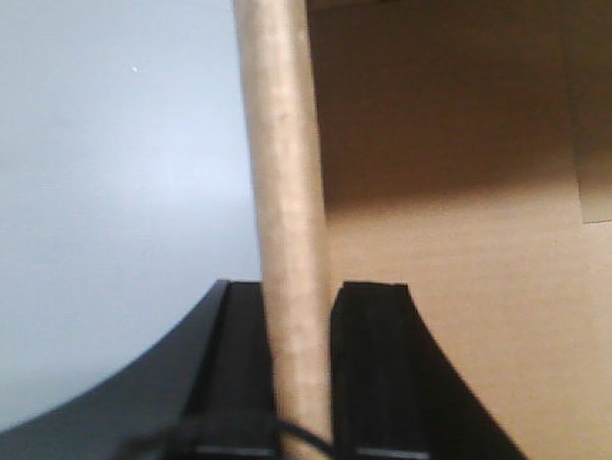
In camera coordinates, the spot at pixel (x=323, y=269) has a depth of 91 mm.
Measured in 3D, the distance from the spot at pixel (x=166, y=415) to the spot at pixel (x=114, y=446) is 8 mm.
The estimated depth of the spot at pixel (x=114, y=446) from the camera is 64 mm.
